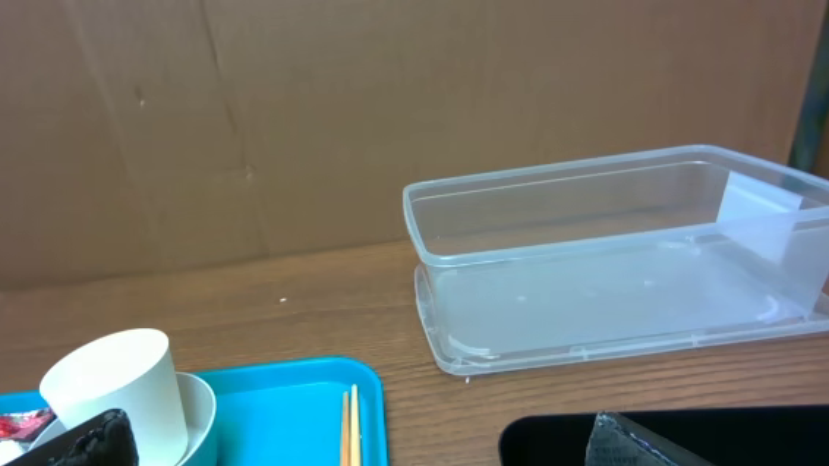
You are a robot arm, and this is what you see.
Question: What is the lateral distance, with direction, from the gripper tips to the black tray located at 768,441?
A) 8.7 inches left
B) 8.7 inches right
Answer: B)

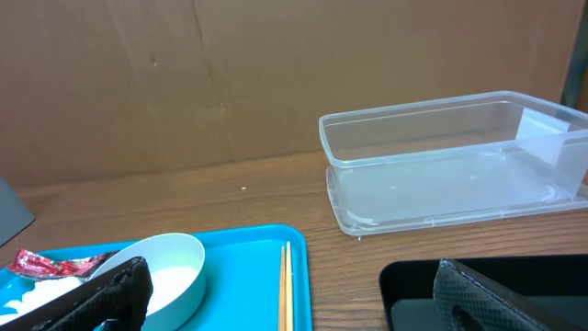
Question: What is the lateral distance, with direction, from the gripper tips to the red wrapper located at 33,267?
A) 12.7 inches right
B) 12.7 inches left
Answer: B)

